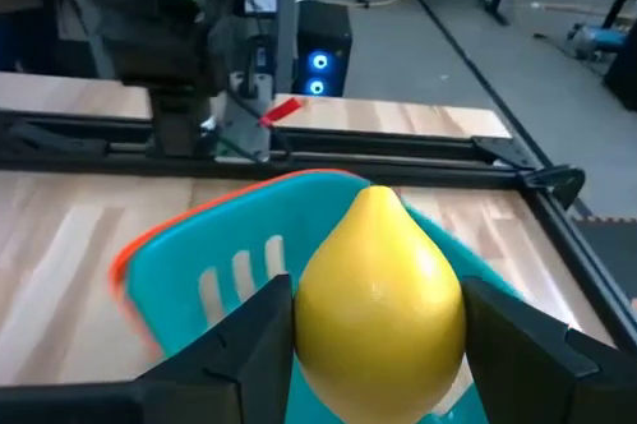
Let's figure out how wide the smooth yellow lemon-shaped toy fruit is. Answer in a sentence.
I'd estimate 43 millimeters.

